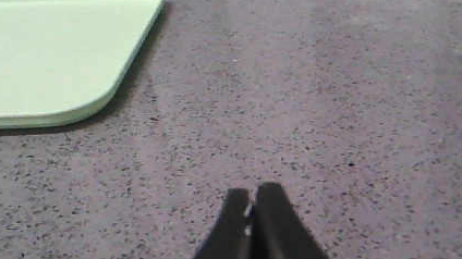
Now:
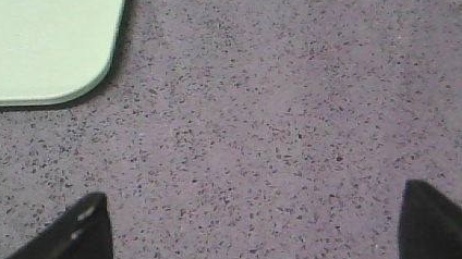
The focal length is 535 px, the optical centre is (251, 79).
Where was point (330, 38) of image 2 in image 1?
[338, 80]
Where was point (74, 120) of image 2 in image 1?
[68, 140]
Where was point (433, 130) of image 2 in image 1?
[453, 141]
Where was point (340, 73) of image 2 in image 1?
[349, 102]
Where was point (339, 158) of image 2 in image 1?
[351, 164]
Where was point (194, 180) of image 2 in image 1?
[190, 183]
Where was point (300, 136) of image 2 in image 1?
[307, 148]
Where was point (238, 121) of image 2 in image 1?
[241, 138]
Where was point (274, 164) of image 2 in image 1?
[279, 170]
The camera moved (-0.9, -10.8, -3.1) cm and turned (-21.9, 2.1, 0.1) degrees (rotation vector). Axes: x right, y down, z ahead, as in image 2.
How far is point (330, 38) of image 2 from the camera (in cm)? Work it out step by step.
In image 1: (338, 80)
Lens distortion: small
Corrected for the turn = (338, 80) rotated by (21.9, -2.1, -0.1) degrees = (323, -134)
Parallax in y = -134 - 38 = -172 px
Pixels from centre = -134 - 79 = -213 px
Depth = (focal length * move down - pixels from centre * move ahead) / parallax = (535 * (-10.8) - (-213) * (-3.1)) / (-172) = (-5778 - 660.3) / (-172) = -6438.3 / (-172) = 37.4 cm
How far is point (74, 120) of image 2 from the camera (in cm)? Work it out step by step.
In image 1: (68, 140)
Lens distortion: small
Corrected for the turn = (68, 140) rotated by (21.9, -2.1, -0.1) degrees = (40, -69)
Parallax in y = -69 - 120 = -189 px
Pixels from centre = -69 - 79 = -148 px
Depth = (focal length * move down - pixels from centre * move ahead) / parallax = (535 * (-10.8) - (-148) * (-3.1)) / (-189) = (-5778 - 458.8) / (-189) = -6236.8 / (-189) = 33.0 cm
